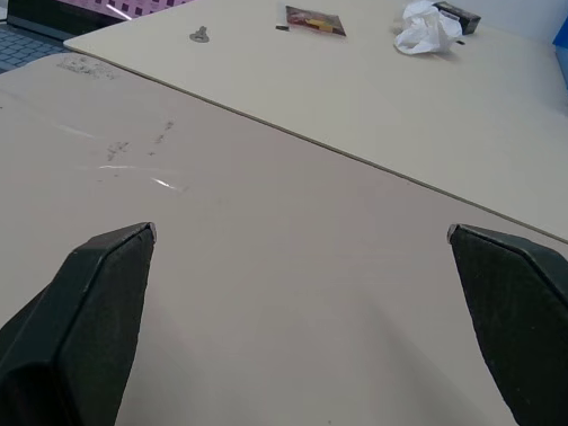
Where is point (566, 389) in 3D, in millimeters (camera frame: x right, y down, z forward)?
(42, 26, 66)

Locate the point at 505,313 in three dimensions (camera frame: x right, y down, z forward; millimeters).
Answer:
(40, 18, 82)

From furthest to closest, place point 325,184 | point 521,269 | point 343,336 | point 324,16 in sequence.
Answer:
1. point 324,16
2. point 325,184
3. point 343,336
4. point 521,269

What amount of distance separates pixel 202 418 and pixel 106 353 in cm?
4.5

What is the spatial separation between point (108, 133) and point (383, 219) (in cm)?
12.5

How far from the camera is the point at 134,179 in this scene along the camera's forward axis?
17.3 centimetres

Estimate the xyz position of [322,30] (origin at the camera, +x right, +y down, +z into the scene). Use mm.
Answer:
(33, -158, 386)

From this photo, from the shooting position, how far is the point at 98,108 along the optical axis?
0.209 m

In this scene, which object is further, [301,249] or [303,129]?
[303,129]

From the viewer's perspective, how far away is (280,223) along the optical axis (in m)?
0.171

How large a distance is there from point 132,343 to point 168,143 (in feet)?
0.418

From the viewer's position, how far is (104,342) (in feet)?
0.228

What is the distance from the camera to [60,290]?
0.065 m

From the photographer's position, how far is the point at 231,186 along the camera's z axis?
7.20 inches

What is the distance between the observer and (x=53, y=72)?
229mm

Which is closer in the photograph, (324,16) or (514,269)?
(514,269)

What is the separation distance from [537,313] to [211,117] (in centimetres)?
18.1

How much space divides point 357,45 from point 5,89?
0.273 meters

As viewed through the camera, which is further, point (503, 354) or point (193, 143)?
point (193, 143)

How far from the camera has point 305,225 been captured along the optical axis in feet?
0.565

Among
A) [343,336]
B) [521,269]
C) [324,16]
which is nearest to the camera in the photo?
[521,269]

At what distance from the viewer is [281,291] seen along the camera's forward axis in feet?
0.470
